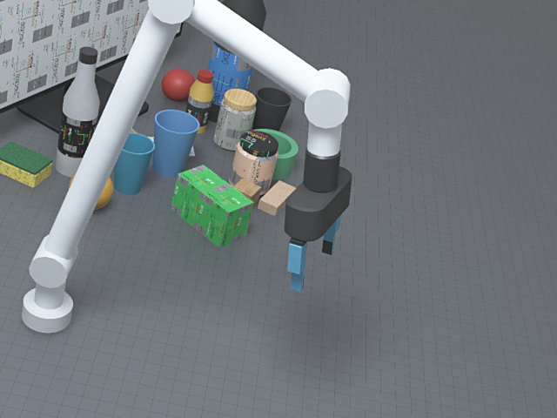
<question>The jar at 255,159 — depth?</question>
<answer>1.85 m from the camera.</answer>
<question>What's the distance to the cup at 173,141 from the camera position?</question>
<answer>Roughly 1.84 m from the viewpoint.</answer>
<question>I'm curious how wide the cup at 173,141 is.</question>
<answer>Around 0.07 m across.</answer>
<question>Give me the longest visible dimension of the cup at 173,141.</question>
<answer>It's 0.12 m long.</answer>
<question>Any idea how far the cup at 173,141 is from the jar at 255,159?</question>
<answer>Looks like 0.15 m.</answer>
